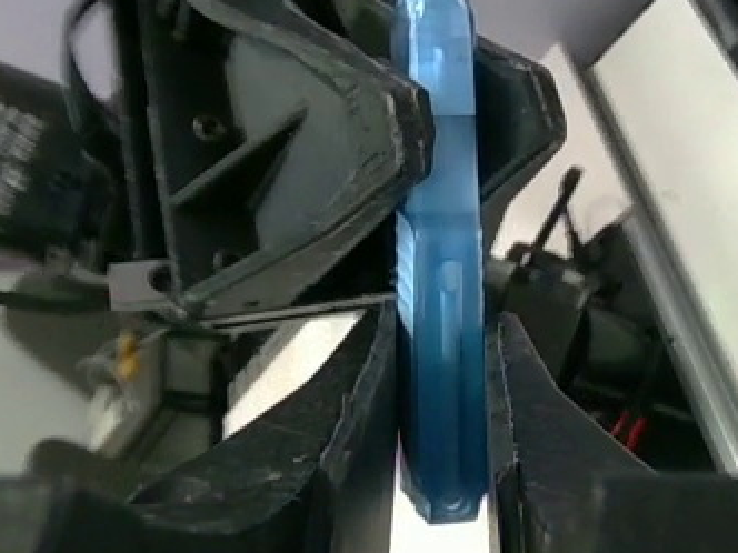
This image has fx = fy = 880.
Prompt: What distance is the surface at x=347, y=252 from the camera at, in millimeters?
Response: 156 millimeters

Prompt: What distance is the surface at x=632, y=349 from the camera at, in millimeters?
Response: 493 millimeters

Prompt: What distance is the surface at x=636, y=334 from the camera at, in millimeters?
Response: 503 millimeters

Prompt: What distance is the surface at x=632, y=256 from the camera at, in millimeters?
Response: 551 millimeters

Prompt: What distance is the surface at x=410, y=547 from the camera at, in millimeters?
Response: 681 millimeters

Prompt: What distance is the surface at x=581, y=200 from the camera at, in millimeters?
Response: 616 millimeters

